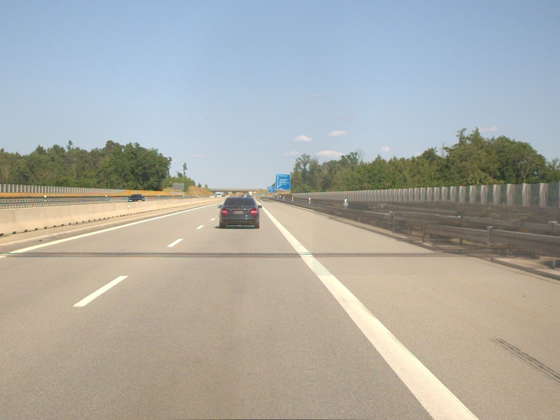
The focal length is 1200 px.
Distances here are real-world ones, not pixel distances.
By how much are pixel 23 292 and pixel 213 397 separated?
988cm

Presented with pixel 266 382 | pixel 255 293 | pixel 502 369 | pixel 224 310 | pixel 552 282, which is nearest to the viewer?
pixel 266 382

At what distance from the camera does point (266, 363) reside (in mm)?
10868

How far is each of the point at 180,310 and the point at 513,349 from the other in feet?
17.0

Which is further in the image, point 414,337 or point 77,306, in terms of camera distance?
point 77,306

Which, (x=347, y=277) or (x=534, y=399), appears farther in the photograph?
(x=347, y=277)

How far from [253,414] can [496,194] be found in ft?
105

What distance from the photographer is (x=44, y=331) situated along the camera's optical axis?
43.2ft

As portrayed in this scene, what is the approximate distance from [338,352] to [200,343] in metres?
1.52

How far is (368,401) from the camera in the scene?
352 inches

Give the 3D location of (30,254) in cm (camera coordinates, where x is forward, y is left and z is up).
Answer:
(2882, 600, -106)

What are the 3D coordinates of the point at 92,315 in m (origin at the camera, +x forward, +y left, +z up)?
(14.80, 2.32, -1.30)

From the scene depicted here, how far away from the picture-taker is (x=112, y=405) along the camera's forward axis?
8594mm

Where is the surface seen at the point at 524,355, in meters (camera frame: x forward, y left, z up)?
(11.47, -2.33, -1.37)

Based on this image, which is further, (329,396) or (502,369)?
(502,369)

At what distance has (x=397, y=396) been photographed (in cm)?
905

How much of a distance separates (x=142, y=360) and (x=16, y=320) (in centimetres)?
385

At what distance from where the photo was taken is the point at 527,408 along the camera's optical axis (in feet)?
28.4

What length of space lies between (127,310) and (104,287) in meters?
3.75

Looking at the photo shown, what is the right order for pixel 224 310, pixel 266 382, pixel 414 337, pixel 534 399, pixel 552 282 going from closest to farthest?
pixel 534 399
pixel 266 382
pixel 414 337
pixel 224 310
pixel 552 282

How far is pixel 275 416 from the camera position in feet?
27.1

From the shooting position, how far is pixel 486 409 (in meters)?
8.58

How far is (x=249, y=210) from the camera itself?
5016 centimetres
